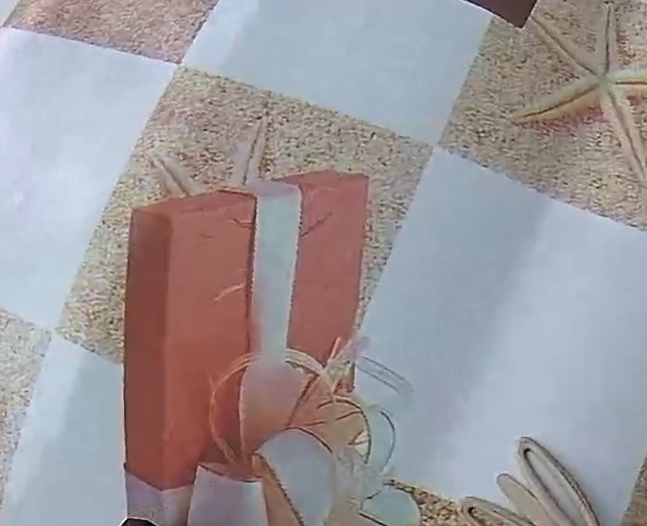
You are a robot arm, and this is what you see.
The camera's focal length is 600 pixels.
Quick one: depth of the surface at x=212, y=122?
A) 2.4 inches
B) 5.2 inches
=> B
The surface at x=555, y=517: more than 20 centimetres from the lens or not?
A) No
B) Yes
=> A
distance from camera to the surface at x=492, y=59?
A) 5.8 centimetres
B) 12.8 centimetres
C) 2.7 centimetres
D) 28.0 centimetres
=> B
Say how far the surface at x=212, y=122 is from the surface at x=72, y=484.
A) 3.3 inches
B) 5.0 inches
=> A
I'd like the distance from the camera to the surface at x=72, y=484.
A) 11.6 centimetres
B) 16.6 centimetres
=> A
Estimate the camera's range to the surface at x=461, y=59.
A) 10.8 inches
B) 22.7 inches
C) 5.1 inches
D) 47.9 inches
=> C
